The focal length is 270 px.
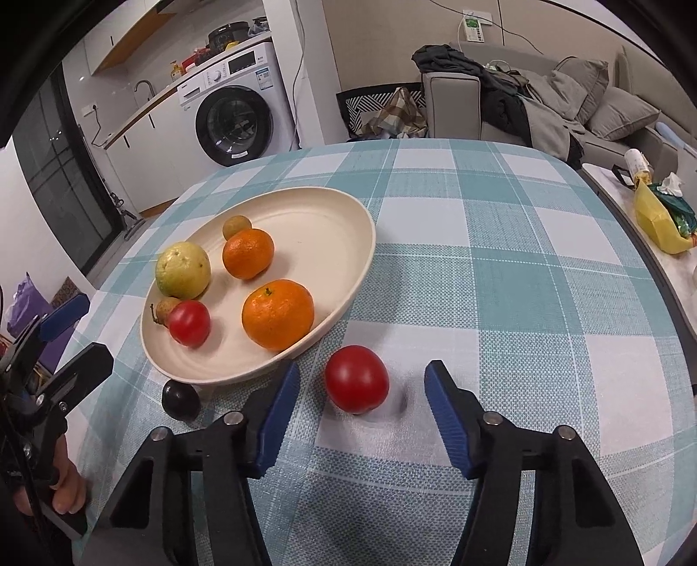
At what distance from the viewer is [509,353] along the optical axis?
0.417 ft

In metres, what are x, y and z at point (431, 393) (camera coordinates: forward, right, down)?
(0.103, 0.029, 0.038)

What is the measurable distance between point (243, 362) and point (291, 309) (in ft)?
0.167

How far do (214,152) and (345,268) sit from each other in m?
1.422

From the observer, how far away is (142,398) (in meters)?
0.142

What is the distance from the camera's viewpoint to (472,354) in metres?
0.132

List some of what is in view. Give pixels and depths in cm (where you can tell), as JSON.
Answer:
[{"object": "plate", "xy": [349, 278]}, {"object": "loose red tomato", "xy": [356, 379], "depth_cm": 10.8}]

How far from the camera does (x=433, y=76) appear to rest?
64.6 centimetres

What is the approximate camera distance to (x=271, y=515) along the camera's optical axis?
92 mm

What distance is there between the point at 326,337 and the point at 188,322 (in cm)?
9.1

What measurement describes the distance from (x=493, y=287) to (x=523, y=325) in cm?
3.3

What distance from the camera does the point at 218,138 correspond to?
3.538 feet

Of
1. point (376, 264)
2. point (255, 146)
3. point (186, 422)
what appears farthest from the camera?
point (255, 146)

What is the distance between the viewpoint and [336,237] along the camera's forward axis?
0.664 feet

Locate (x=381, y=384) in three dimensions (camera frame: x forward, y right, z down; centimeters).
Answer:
(10.9, 0.9, 3.5)

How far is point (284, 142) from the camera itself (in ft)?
3.598

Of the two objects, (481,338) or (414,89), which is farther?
(414,89)

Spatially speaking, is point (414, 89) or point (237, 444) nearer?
point (237, 444)
